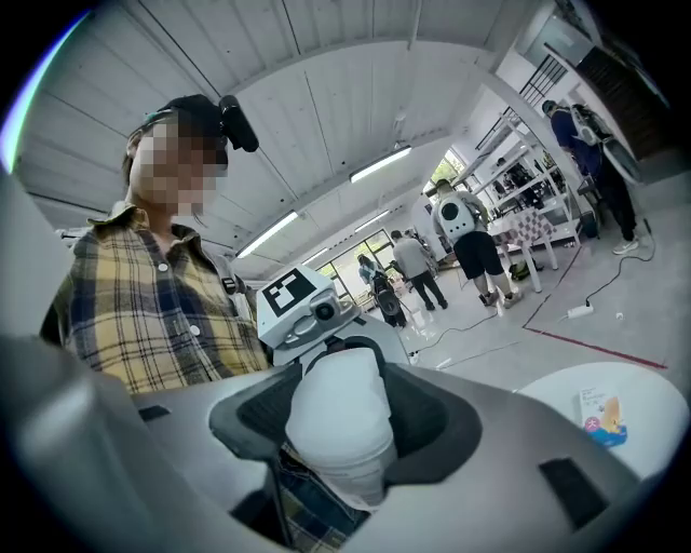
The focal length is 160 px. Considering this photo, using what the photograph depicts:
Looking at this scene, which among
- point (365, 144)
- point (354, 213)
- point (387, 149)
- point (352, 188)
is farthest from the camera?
point (354, 213)

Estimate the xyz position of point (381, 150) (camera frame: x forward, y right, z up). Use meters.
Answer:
(2.319, 0.618, 2.309)

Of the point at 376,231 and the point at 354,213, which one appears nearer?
the point at 354,213

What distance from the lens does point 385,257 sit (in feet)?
18.421

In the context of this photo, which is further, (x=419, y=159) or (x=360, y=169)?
(x=419, y=159)

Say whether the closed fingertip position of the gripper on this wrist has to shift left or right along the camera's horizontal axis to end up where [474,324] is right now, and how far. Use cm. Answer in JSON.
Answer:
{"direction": "right", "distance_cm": 145.0}

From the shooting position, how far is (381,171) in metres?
2.905

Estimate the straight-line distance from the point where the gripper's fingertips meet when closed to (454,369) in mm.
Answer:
1589

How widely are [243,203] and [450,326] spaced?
10.421 ft

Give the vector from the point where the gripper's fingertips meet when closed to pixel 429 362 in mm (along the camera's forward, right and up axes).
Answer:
(1393, 874, -758)

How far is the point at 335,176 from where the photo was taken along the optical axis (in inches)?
95.43

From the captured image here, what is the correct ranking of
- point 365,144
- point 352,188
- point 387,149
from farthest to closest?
point 352,188 > point 387,149 > point 365,144

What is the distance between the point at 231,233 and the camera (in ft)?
7.291

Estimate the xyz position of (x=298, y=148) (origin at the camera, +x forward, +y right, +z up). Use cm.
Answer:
(157.7, -56.4, 162.3)

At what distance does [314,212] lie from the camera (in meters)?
3.128

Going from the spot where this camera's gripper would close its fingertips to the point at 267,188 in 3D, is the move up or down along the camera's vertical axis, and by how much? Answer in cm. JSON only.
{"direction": "up", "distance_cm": 135.2}

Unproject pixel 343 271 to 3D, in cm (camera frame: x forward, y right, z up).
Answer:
(548.0, -6.6, 43.0)

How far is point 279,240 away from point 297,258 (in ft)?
3.752

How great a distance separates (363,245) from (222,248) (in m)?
4.329

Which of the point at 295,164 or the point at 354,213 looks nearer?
the point at 295,164

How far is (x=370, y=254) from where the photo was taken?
5.611 meters

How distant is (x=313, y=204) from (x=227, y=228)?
1426 mm

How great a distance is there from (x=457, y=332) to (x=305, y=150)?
9.335 ft

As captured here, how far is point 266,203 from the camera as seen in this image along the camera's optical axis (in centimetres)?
214.1

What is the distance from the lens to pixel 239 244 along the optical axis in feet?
8.473

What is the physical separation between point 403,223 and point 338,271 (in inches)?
115.45

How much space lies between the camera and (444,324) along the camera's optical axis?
6.512 feet
